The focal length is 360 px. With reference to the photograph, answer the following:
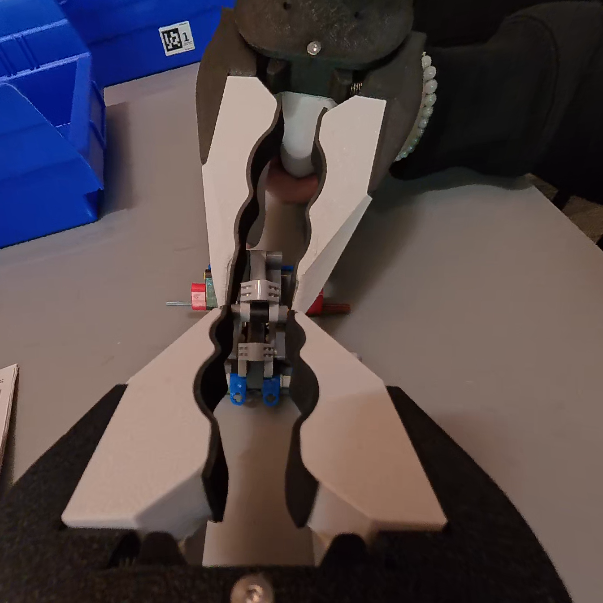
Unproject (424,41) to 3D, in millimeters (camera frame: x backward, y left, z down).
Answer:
(-175, -48, -105)

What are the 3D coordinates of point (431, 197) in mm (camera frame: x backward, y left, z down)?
(-275, -85, -68)

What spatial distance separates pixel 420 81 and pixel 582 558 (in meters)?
0.195

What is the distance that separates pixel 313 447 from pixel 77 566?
0.156 ft

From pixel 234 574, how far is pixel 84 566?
0.080ft

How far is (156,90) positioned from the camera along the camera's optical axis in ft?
1.620

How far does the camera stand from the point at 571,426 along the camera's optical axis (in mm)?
169

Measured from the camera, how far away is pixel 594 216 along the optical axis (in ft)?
4.547

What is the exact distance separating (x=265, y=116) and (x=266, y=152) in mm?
14

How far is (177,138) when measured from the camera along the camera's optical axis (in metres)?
0.358

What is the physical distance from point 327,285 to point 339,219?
0.249 ft

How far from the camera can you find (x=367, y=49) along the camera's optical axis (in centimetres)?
16.8

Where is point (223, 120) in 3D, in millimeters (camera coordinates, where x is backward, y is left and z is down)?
(-163, 35, -75)

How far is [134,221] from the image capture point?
0.926 feet

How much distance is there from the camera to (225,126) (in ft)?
0.534

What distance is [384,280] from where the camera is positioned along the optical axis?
228 mm

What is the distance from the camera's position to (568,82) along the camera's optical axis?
24.5 centimetres

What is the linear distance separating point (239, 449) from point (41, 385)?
5.04 inches
